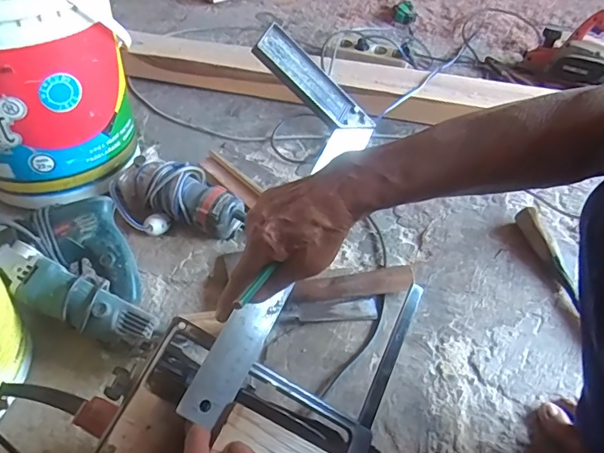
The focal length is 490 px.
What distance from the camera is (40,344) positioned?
68.0cm

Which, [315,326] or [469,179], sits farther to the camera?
[315,326]

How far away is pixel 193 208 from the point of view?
788mm

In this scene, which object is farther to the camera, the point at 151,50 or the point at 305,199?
the point at 151,50

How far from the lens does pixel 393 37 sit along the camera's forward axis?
1.196 m

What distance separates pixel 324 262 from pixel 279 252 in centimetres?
3.9

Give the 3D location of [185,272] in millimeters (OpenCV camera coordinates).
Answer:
(-184, 73, 770)

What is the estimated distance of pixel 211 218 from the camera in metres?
0.764

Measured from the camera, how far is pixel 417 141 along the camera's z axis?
400mm

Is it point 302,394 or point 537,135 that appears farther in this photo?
point 302,394

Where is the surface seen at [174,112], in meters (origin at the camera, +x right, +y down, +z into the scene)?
(-0.275, -0.246, 1.055)

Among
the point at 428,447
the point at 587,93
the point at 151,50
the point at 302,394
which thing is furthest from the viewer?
the point at 151,50

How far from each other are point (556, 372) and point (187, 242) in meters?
0.580

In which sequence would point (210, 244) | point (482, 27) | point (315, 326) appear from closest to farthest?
point (315, 326) → point (210, 244) → point (482, 27)

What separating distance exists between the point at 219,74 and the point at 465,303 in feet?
2.320

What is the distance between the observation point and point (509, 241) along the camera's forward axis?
32.23 inches

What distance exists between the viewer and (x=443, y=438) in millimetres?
595

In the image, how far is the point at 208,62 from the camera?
106.9 centimetres

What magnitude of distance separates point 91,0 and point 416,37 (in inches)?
34.82

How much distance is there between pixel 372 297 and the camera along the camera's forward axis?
0.728 meters

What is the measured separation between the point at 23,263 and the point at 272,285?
40.9 cm

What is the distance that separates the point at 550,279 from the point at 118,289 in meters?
0.655

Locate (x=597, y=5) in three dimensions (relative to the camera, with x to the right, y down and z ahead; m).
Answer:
(0.935, -0.700, 1.544)
